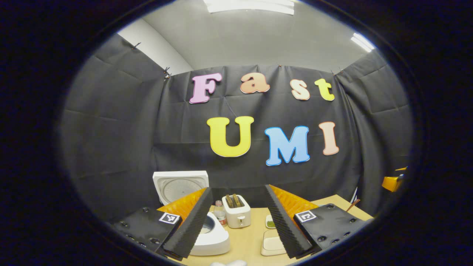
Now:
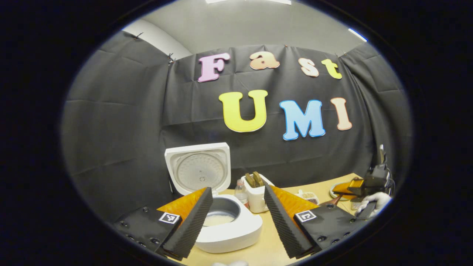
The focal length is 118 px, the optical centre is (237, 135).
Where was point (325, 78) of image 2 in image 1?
[316, 101]
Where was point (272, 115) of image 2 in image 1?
[257, 141]
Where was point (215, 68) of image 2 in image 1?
[206, 90]
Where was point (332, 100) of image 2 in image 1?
[320, 125]
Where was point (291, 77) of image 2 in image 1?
[279, 101]
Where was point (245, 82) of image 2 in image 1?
[233, 107]
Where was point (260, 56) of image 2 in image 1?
[251, 78]
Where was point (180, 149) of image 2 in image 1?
[166, 174]
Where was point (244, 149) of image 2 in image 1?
[228, 172]
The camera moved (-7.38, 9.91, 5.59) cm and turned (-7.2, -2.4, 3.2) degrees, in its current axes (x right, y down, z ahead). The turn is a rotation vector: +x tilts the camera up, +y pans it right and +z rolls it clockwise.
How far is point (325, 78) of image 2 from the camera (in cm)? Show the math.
Same point in image 1: (316, 101)
Lens distortion: too large to triangulate
Depth ≈ 77.0 cm
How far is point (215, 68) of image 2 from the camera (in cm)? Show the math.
Same point in image 1: (206, 90)
Lens distortion: too large to triangulate
Depth ≈ 90.5 cm
